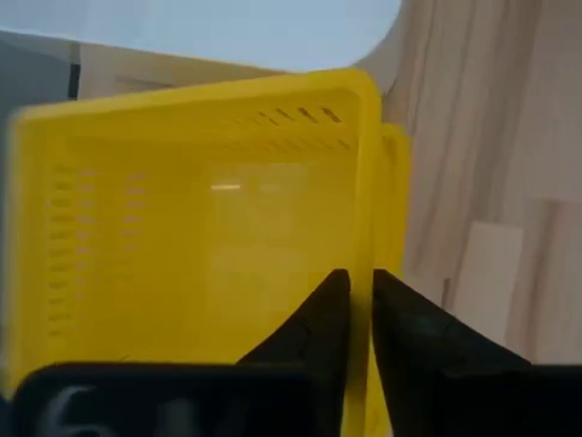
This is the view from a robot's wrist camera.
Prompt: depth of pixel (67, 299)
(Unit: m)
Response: 0.182 m

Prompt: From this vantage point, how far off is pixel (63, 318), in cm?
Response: 18.0 cm

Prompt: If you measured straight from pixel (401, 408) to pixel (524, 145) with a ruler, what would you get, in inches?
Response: 11.1 in

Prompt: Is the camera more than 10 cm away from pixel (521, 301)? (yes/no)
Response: yes

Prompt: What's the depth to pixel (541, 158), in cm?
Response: 28.6 cm

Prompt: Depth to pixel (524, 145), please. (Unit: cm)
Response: 28.9 cm

